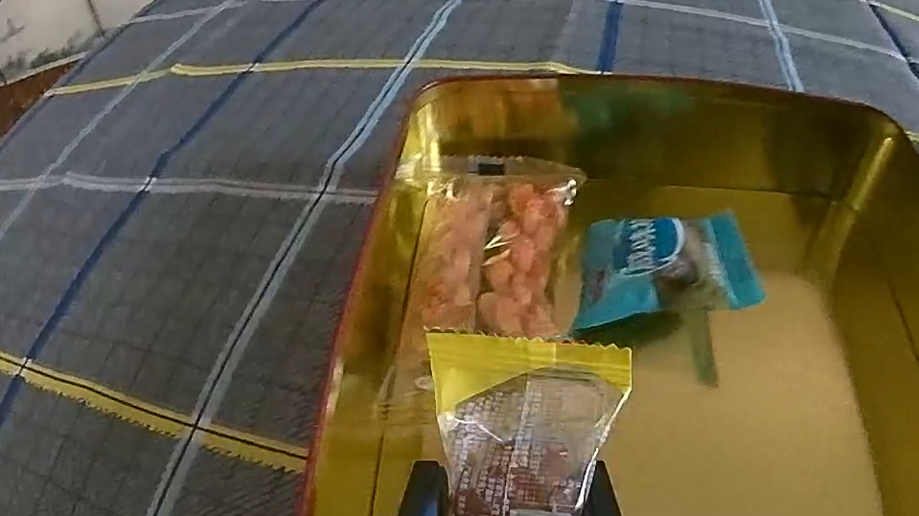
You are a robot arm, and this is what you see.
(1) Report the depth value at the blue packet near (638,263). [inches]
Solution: 6.8 in
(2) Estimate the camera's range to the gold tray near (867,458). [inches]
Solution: 6.1 in
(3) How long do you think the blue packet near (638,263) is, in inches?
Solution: 2.1 in
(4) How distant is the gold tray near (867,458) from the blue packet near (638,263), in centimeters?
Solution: 9.5 cm
